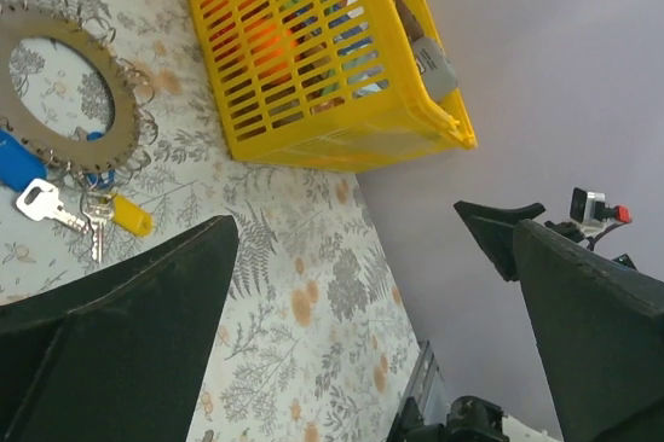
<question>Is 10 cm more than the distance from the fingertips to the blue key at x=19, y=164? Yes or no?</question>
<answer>no</answer>
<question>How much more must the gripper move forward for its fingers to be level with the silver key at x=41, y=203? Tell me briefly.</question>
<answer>Something like 10.1 cm.</answer>
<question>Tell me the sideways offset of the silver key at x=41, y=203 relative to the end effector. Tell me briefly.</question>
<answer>My estimate is 22.5 cm to the left.</answer>
